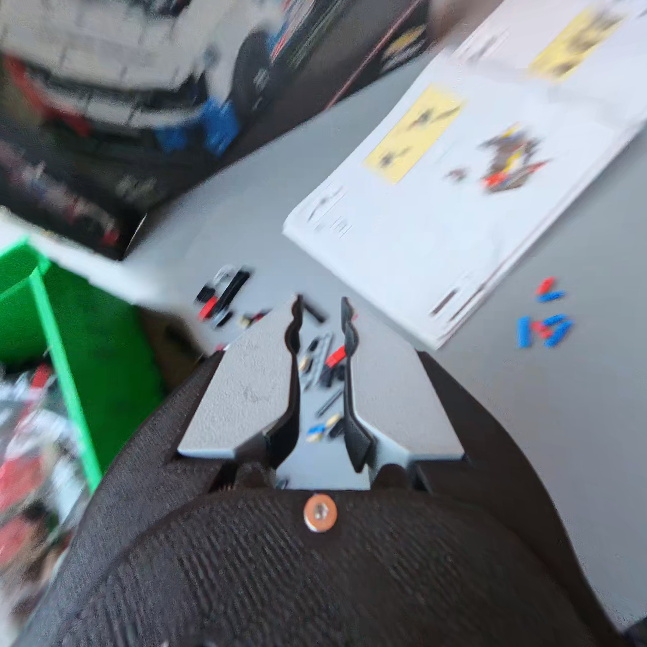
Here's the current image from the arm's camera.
Prompt: Straight-line distance, the green plastic bin @ (87, 332) to the grey table @ (525, 420)?
(a) 16.4 cm
(b) 33.4 cm
(c) 23.4 cm
(d) 47.7 cm
Response: b

Prompt: does the grey table @ (525, 420) sit further than 10 cm away from the lens
(a) Yes
(b) No
Response: a

Prompt: 50 cm: is point (203, 248) farther than that from the camera?
(a) Yes
(b) No
Response: b

Prompt: Is point (260, 338) or is the green plastic bin @ (87, 332) the farther one from the camera?
(a) point (260, 338)
(b) the green plastic bin @ (87, 332)
Response: b

Prompt: What's the camera depth reading for point (373, 7)?
(a) 25.3 cm
(b) 7.9 cm
(c) 4.4 cm
(d) 14.2 cm
Response: a

Prompt: depth of point (460, 298)
(a) 14.9 cm
(b) 23.1 cm
(c) 9.6 cm
Response: b

